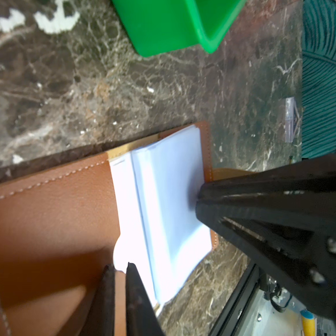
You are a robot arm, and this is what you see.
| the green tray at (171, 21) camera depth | 3 inches |
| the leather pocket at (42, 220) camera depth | 3 inches |
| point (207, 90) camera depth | 7 inches |
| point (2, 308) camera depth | 2 inches |
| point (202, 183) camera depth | 6 inches |
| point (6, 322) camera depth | 2 inches |
